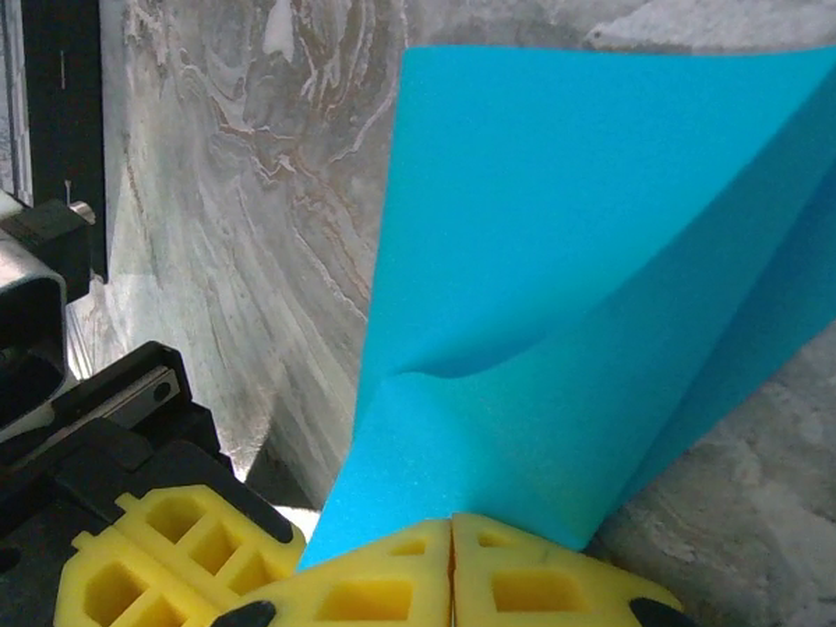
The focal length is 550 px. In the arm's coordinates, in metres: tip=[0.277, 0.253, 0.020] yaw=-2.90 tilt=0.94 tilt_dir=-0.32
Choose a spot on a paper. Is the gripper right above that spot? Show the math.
Paper: pixel (586, 279)
Where the gripper would land: (486, 531)
Gap right in the image ≈ 0.026 m
Gap up in the image ≈ 0.043 m
Image right, in the arm's axes = (cos(yaw), sin(yaw)) = (cos(-2.90), sin(-2.90)) = (-0.971, -0.239)
Image up, in the arm's axes = (-sin(yaw), cos(yaw)) = (0.239, -0.971)
Move = gap right × image right + gap up × image up = 0.026 × (-0.971, -0.239) + 0.043 × (0.239, -0.971) = (-0.015, -0.048) m
Target = tip + move = (0.277, 0.253) + (-0.015, -0.048) = (0.262, 0.205) m
Length of the move = √((-0.015)² + (-0.048)²) = 0.050 m
Lined up (within 0.02 m)? 0.050 ≥ 0.02, so no
